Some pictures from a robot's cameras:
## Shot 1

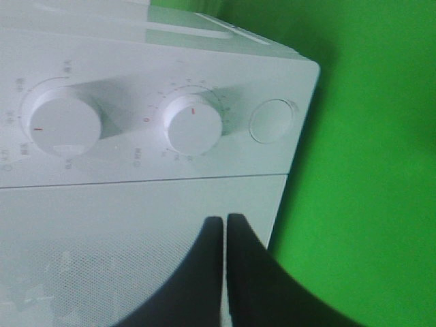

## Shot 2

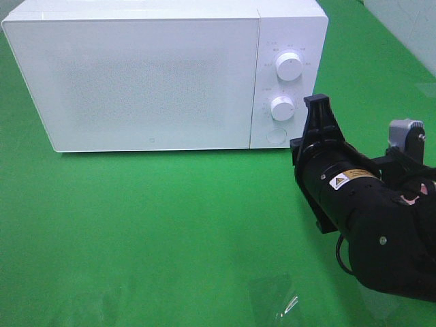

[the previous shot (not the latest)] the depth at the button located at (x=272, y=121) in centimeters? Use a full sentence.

The camera sees the button located at (x=272, y=121) at a depth of 24.2 cm.

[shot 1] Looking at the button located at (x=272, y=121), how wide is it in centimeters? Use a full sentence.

The button located at (x=272, y=121) is approximately 3.5 cm in width.

